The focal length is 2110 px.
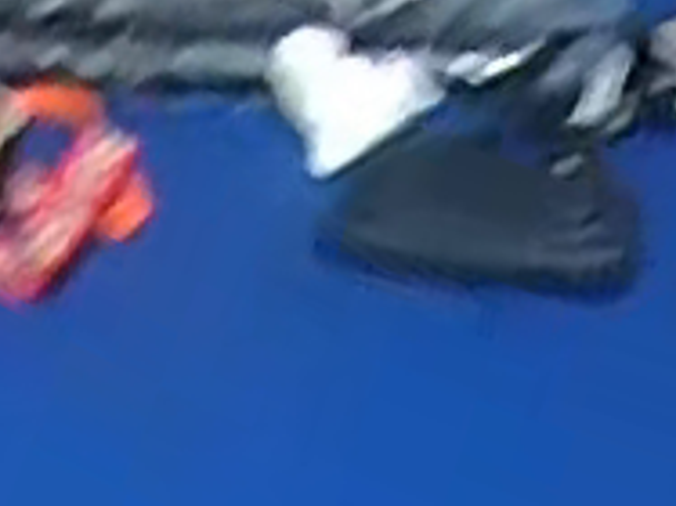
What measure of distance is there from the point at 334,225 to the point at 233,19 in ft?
0.40

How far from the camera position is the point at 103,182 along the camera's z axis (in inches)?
31.08

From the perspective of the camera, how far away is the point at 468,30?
0.89 metres

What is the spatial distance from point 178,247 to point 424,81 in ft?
0.44

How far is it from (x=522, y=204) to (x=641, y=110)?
11.0 centimetres

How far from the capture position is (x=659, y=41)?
87.7 centimetres

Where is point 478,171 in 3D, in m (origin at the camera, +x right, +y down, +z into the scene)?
(0.052, -0.030, 0.801)

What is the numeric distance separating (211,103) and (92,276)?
111 millimetres

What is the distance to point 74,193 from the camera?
0.78 meters

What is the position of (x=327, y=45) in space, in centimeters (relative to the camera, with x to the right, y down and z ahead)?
(-0.5, -8.4, 86.3)

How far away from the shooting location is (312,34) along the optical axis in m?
0.86

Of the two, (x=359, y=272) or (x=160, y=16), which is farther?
(x=160, y=16)

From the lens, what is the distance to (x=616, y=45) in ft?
2.86

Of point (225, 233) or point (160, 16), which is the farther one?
point (160, 16)

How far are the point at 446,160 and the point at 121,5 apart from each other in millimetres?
170

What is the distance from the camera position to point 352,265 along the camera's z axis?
79.9 centimetres

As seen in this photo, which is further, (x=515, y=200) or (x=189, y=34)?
(x=189, y=34)

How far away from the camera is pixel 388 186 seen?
815mm

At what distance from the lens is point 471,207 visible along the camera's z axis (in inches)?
31.32

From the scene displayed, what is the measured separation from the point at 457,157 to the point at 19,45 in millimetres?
207

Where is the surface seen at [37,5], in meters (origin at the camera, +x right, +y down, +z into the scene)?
(-0.128, -0.106, 0.899)
